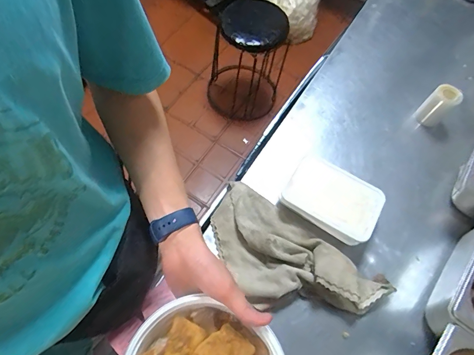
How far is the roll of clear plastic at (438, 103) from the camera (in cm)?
75.0
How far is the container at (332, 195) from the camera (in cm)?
64.7
